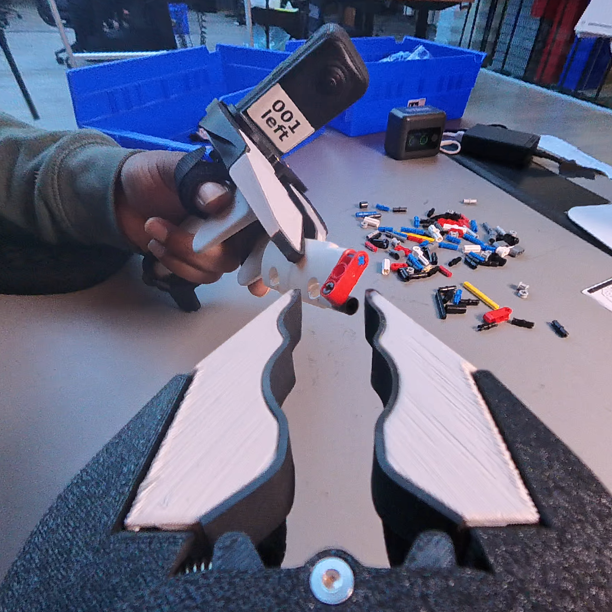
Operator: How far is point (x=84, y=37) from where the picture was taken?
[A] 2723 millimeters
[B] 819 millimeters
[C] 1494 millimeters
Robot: [A]
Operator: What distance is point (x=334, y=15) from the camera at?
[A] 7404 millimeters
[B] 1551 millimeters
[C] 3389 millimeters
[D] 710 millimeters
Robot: [C]
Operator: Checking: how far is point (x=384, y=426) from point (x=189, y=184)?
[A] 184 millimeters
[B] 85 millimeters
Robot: [A]
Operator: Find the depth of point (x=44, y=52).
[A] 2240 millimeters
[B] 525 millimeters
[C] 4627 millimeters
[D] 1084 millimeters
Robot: [C]
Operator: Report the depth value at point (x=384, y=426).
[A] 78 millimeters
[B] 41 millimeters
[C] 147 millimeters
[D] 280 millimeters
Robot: [A]
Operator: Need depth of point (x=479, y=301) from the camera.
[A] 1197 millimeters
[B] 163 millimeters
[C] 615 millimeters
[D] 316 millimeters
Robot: [D]
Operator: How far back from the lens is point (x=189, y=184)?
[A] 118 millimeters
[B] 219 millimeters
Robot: [B]
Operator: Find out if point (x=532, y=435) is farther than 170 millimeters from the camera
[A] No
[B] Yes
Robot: [A]
